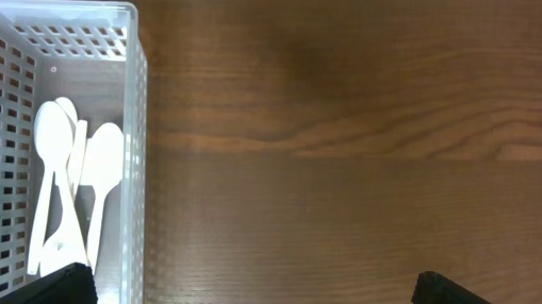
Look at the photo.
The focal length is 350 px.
Q1. To get the white basket seen at (49, 49) more centred, should the arm rotate the camera a bit right?
A1. no

Q2. Poking the white basket seen at (49, 49) so it moves toward the image's vertical centre line: left or right side?
A2. left

